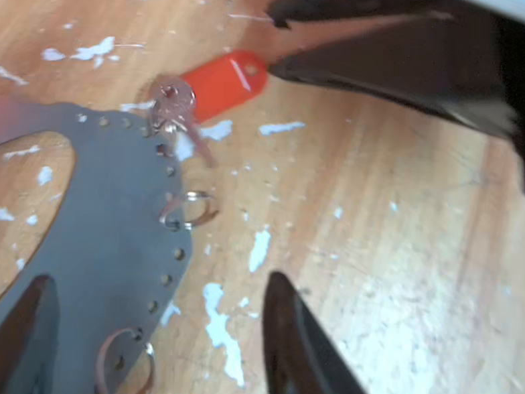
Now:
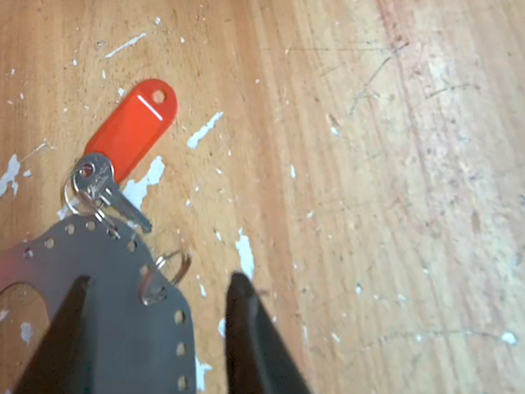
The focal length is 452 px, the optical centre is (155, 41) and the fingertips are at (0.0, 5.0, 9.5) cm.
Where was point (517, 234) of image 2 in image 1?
out of view
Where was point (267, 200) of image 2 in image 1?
[303, 219]
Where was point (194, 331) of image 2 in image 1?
[183, 275]
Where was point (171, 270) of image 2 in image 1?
[192, 213]
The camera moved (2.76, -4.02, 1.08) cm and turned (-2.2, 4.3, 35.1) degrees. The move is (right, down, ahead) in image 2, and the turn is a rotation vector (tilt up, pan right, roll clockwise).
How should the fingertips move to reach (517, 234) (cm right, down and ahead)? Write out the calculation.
In image 1: out of view, so can't triangulate
Depth by eye ~ 15.6 cm
Right of the camera ~ 12.6 cm
Down from the camera ~ 6.3 cm
Offset = (right, down, depth) - fingertips = (12.6, 6.3, 15.6) - (0.0, 5.0, 9.5) = (12.6, 1.3, 6.1) cm
Would the fingertips close on that exact spot? no
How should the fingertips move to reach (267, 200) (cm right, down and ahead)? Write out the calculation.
In image 1: (303, 219)
Lens distortion: small
With the camera's turn undone = (303, 219) rotated by (2.2, -4.3, -35.1) degrees = (334, 93)
Shift in y = 93 - 200 = -107 px
Pixels from centre = 93 - 41 = 52 px
Depth = (focal length * move down - pixels from centre * move ahead) / shift = (452 * (-4.02) - 52 * 1.08) / (-107) = (-1817.04 - 56.16) / (-107) = -1873.2 / (-107) = 17.5 cm
Right of the camera ~ 4.4 cm
Down from the camera ~ 5.8 cm
Offset = (right, down, depth) - fingertips = (4.4, 5.8, 17.5) - (0.0, 5.0, 9.5) = (4.4, 0.8, 8.0) cm
Would the fingertips close on that exact spot? no
